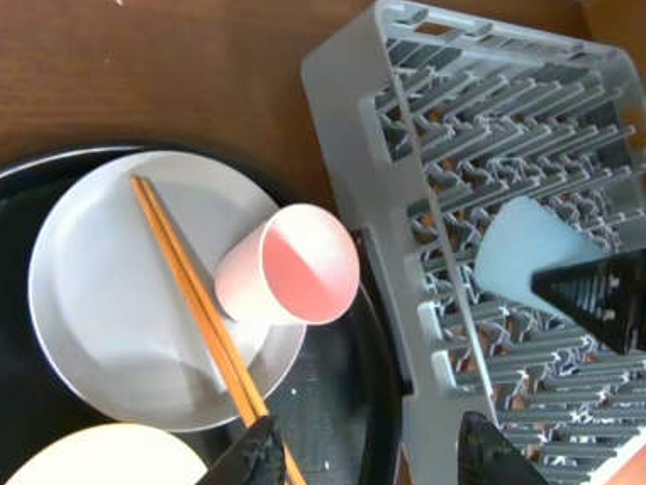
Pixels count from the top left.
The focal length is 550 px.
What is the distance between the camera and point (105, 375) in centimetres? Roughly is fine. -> 35 cm
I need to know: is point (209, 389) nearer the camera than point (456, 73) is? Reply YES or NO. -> YES
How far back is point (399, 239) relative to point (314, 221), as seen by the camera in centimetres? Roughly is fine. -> 7 cm
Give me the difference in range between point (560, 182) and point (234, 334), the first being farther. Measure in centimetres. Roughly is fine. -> 23 cm
